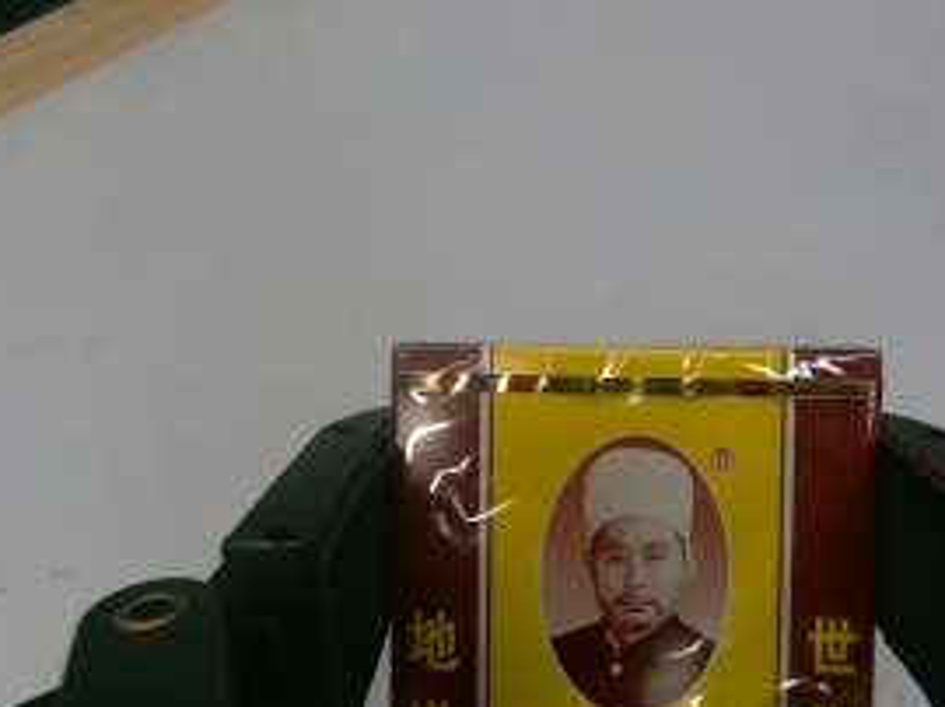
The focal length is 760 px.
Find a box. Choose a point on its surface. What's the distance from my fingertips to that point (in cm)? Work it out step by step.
Where the fingertips would meet: pixel (618, 470), depth ≈ 11.4 cm
Box: pixel (631, 502), depth ≈ 8.2 cm
Forward = object depth − fingertip depth = 8.2 − 11.4 = -3.2 cm
Right of the fingertips ≈ -0.1 cm
Down from the fingertips ≈ 0.1 cm
Total distance = √(forward² + right² + down²) = √((-3.2)² + (-0.1)² + 0.1²) = 3.2 cm
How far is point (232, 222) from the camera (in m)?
0.237
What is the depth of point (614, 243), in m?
0.223
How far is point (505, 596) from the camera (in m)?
0.082
